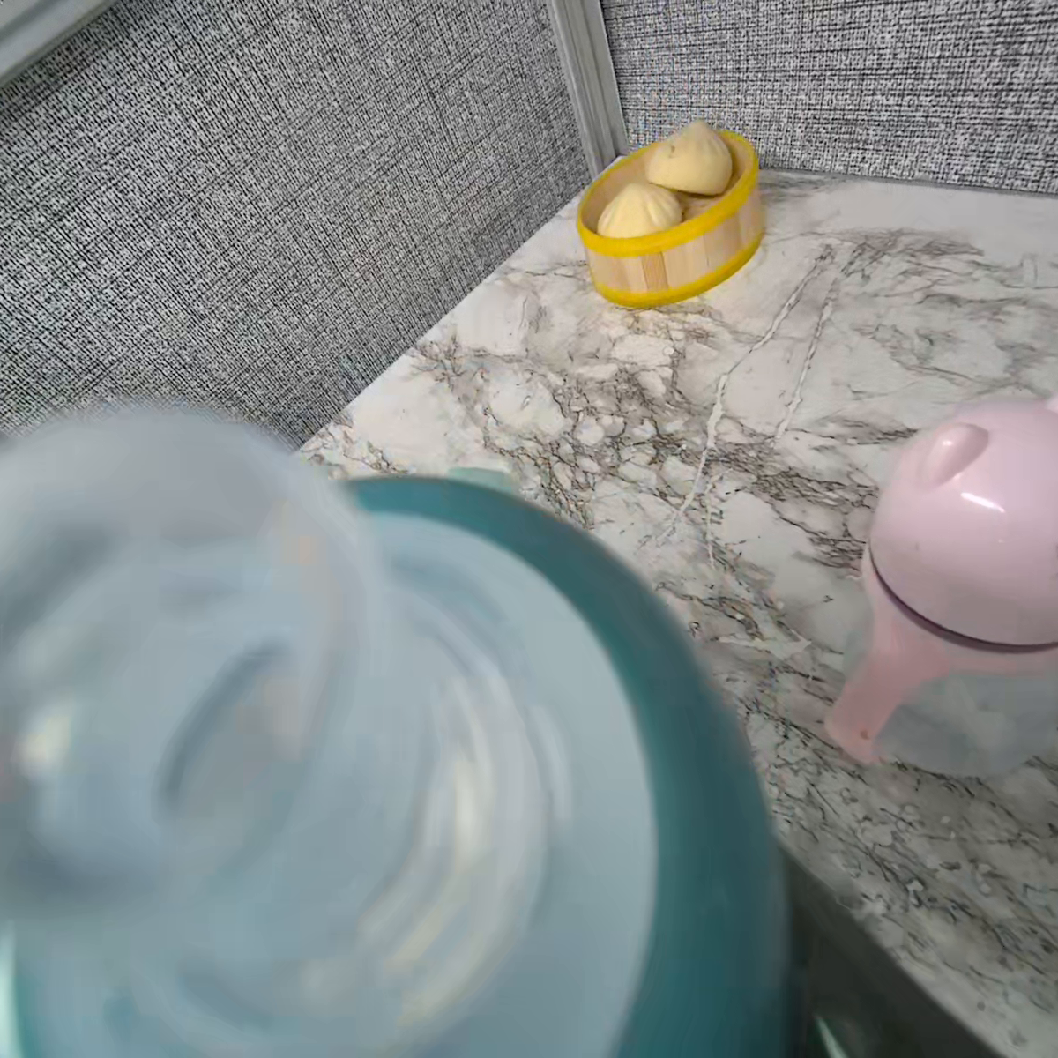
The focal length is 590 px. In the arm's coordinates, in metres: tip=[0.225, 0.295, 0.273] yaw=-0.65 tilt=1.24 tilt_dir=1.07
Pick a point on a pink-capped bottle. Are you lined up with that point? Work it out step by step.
Pink-capped bottle: pixel (1006, 588)
Going straight down, the gripper lands at: (706, 1015)
Error right in the image ≈ 0.126 m
Error up in the image ≈ 0.076 m
Image right, in the arm's axes = (cos(yaw), sin(yaw)) = (cos(-0.65), sin(-0.65)) = (0.796, -0.605)
Image up, in the arm's axes = (-sin(yaw), cos(yaw)) = (0.605, 0.796)
Move = error right × image right + error up × image up = 0.126 × (0.796, -0.605) + 0.076 × (0.605, 0.796) = (0.146, -0.016) m
Goal = tip + move = (0.225, 0.295) + (0.146, -0.016) = (0.371, 0.279) m
Distance to move = √(0.146² + (-0.016)²) = 0.147 m
Lined up (within 0.02 m)? 0.147 ≥ 0.02, so no
